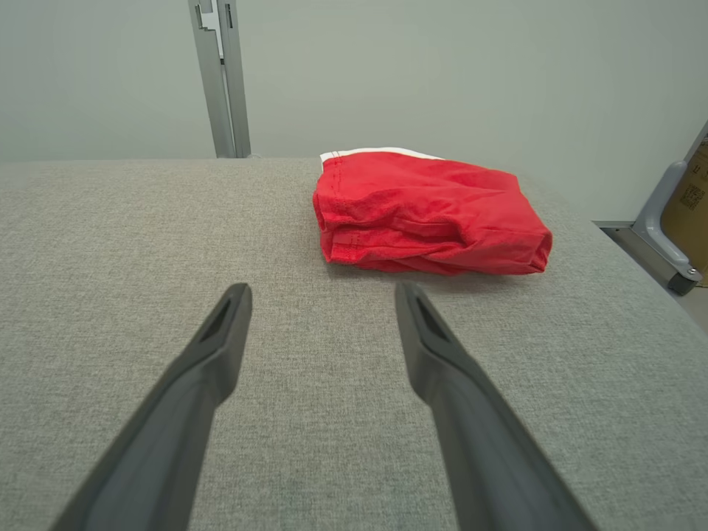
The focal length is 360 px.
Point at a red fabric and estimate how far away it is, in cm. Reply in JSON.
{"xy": [416, 214], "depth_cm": 23.4}
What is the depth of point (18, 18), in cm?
54.3
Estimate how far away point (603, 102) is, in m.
0.68
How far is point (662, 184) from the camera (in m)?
0.81
